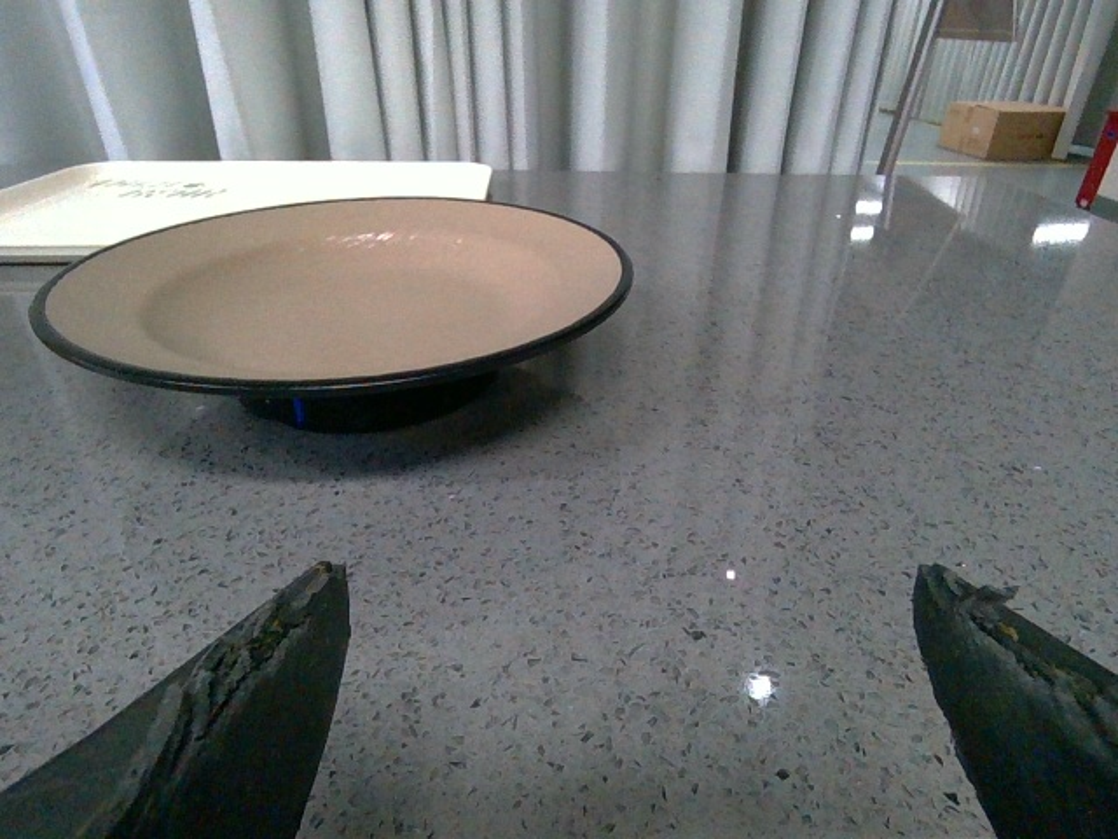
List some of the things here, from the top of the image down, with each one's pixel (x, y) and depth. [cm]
- cream flat board: [74, 212], 54.1 cm
- brown round plate: [351, 296], 33.9 cm

